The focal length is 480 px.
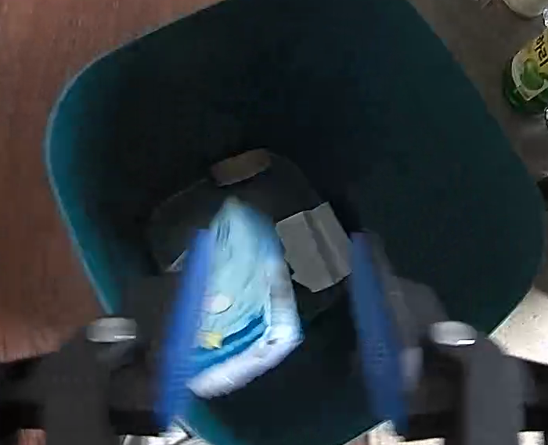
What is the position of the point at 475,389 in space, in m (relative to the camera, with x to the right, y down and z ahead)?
(0.030, 0.027, 0.067)

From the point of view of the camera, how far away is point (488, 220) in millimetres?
281

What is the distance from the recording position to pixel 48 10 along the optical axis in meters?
0.51

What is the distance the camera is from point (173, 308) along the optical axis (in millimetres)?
98

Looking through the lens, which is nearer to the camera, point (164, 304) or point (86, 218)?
point (164, 304)

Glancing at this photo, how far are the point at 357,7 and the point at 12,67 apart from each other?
1.406 feet

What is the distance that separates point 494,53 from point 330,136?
19.6cm

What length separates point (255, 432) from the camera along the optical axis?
0.24 meters

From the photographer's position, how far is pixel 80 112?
228 millimetres

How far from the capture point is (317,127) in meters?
0.43

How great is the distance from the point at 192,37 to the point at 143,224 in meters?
0.26

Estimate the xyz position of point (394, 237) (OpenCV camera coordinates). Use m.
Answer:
(0.107, 0.015, 0.420)

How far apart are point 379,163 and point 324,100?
0.227 ft

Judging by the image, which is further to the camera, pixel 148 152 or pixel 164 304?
pixel 148 152

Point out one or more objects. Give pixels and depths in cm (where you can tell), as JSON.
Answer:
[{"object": "light blue wrapper", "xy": [242, 297]}, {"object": "teal trash bin", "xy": [457, 102], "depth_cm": 26.2}]

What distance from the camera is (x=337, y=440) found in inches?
8.08

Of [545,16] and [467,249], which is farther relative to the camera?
[545,16]

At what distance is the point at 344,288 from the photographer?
0.48m
